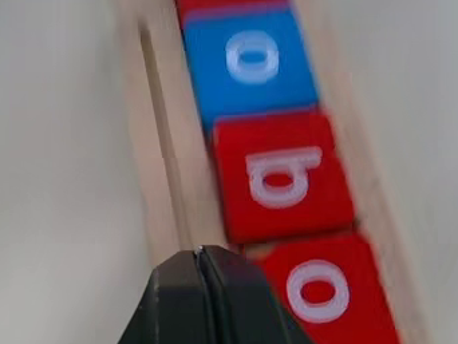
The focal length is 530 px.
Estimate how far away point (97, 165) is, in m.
0.135
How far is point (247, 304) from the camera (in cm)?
7.1
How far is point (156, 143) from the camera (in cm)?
13.2
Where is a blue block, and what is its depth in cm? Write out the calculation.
Location: (248, 60)
Edge pixels: (192, 77), (302, 49)
Size in the image = √((302 - 192)² + (77 - 49)²) = 114 px
Real size ≈ 2.8 cm
Depth = focal length × real size / size in the image = 530 × 2.8 / 114 = 13.0 cm
